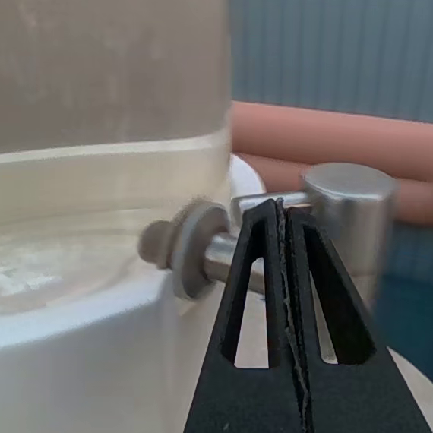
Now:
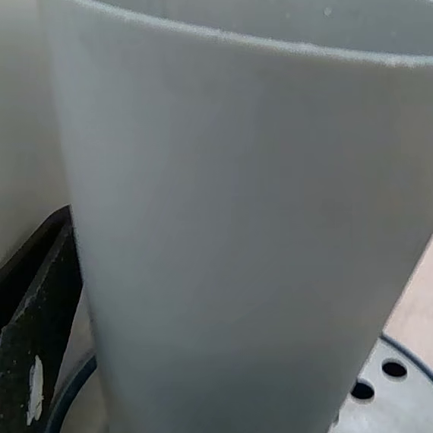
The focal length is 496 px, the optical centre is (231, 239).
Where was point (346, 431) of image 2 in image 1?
out of view
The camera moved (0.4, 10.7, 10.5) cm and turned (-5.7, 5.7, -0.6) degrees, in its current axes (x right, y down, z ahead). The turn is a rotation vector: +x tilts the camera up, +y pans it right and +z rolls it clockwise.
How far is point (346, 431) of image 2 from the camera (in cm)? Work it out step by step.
Same point in image 1: out of view, so can't triangulate
Estimated depth ≈ 14.4 cm
